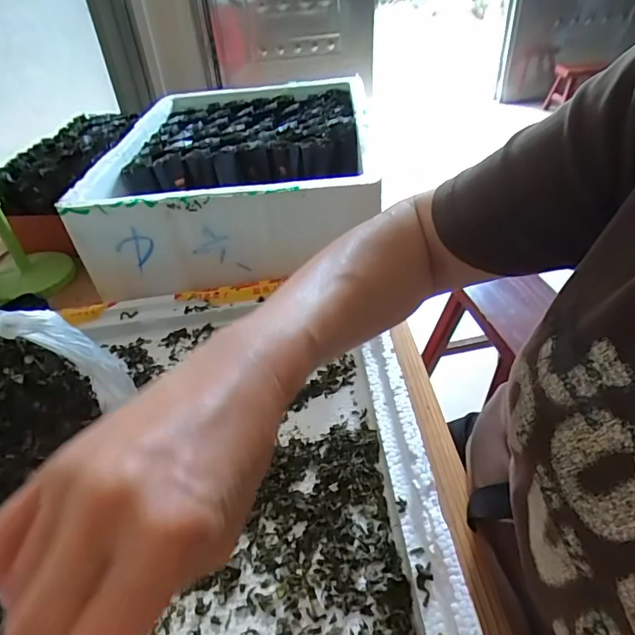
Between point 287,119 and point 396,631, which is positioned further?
point 287,119

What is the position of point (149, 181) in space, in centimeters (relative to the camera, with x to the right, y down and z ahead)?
(-22.3, -18.0, 61.2)

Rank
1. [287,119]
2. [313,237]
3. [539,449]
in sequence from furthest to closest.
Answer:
[287,119], [313,237], [539,449]

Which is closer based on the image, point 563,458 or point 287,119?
point 563,458

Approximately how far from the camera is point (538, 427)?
9.52 inches

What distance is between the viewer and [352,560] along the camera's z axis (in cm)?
32.8

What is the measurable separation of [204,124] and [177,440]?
68.6 centimetres

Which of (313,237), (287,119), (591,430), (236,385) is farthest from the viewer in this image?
(287,119)

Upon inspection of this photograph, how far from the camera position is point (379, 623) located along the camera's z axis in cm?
29.3

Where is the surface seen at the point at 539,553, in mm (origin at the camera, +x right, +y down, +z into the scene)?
(123, 131, 256)

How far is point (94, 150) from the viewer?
0.733m

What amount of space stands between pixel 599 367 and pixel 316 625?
9.36 inches

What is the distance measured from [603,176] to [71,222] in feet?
1.643

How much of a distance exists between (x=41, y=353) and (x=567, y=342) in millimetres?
414

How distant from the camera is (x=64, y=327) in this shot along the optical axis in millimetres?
355

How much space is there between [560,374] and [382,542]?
7.32 inches

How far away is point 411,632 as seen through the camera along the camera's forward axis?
29.0 centimetres

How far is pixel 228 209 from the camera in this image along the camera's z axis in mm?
498

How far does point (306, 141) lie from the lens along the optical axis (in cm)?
64.1

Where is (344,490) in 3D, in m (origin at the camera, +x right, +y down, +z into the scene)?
(0.021, 0.137, 0.364)

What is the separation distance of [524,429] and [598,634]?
0.093m

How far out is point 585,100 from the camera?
0.241 m

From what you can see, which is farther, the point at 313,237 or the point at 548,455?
the point at 313,237
